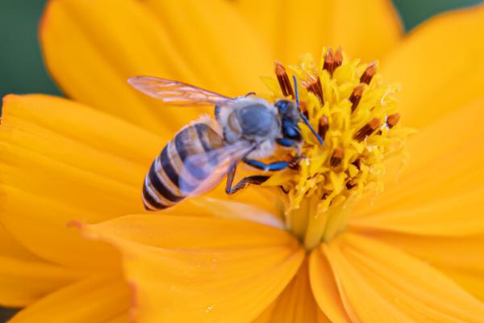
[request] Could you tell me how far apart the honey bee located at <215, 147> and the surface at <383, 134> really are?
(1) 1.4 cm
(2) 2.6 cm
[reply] 1
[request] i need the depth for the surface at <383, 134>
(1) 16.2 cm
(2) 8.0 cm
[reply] 2
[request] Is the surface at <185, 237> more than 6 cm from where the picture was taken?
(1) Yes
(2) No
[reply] 1
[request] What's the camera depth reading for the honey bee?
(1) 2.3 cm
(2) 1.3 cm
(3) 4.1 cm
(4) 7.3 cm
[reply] 4
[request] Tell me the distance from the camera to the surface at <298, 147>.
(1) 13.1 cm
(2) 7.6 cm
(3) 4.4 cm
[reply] 2
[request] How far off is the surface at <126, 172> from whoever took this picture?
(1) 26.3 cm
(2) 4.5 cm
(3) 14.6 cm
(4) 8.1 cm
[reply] 4
